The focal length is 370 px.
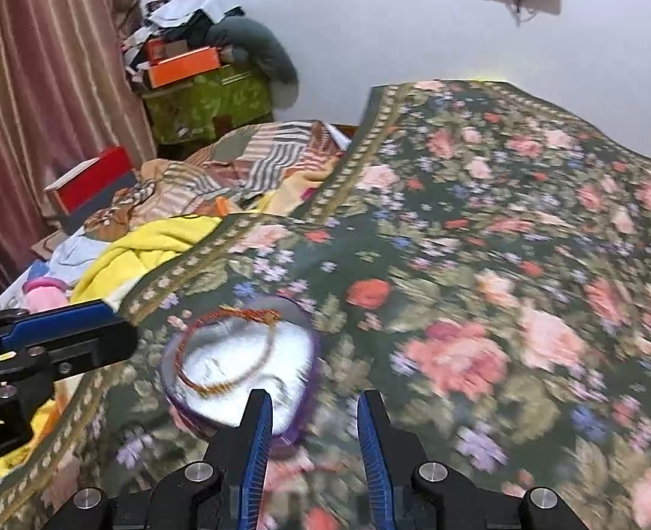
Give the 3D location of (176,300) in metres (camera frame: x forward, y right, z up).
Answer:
(0.286, -0.122, -0.027)

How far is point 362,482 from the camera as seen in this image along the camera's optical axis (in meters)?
0.175

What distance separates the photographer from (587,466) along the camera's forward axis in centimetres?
14.8

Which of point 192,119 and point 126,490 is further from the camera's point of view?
point 192,119

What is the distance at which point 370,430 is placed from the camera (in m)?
0.088

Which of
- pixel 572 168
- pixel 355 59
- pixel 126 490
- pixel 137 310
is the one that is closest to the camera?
pixel 126 490

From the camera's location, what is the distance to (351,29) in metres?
1.290

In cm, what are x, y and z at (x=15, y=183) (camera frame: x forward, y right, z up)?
(114.0, -129.4, 39.8)

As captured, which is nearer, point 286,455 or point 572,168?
point 286,455

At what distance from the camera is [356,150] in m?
0.567

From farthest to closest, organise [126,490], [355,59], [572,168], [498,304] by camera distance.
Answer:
[355,59] → [572,168] → [498,304] → [126,490]

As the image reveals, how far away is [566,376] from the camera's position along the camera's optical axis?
0.626 ft

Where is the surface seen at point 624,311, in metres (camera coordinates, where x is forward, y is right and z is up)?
(0.282, 0.302, -0.034)

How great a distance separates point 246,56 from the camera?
137.0 cm

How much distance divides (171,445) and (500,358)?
0.212 meters

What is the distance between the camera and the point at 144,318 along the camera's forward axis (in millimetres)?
275

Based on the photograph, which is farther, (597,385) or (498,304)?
(498,304)

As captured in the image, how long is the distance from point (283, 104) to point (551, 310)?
170.3 centimetres

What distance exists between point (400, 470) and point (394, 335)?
15.8cm

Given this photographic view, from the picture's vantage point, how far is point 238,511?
6.2 centimetres

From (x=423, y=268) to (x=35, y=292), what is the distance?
0.615 meters

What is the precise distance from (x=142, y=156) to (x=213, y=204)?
3.669 feet

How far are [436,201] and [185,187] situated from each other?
573mm
